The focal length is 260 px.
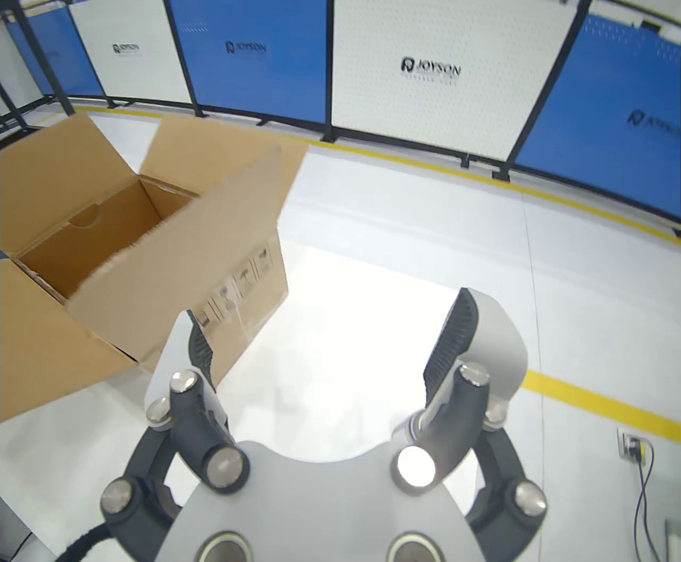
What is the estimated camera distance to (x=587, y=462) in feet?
2.747

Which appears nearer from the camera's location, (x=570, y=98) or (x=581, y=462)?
(x=581, y=462)

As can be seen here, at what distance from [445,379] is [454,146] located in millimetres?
2438

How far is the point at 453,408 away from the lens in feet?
0.222

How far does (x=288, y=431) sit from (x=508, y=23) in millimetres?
2350

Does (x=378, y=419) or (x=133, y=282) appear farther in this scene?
(x=378, y=419)

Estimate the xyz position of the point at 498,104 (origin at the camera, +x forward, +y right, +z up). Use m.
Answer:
(1.684, 1.190, 1.268)

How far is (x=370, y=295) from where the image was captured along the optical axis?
47.2 cm

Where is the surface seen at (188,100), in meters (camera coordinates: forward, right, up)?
(2.433, -1.427, 1.824)

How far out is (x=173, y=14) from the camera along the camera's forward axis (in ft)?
6.246

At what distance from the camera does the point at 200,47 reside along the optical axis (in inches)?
80.52

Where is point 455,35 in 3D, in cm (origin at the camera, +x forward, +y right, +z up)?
(149.9, 81.4, 160.7)

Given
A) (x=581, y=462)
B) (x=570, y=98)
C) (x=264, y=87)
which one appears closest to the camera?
(x=581, y=462)

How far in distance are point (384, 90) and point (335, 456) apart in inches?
92.56

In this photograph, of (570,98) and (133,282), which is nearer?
(133,282)

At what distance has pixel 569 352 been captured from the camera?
109.0cm

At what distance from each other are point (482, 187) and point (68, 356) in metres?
2.249

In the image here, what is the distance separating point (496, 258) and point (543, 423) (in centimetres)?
84.1

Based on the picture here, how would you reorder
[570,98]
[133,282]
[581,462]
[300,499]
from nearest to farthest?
[300,499]
[133,282]
[581,462]
[570,98]

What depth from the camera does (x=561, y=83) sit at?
1.445 m

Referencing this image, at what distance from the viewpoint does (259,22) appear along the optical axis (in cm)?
180.0

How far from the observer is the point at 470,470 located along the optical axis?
1.036 ft

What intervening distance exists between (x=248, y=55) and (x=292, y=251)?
2.423 m
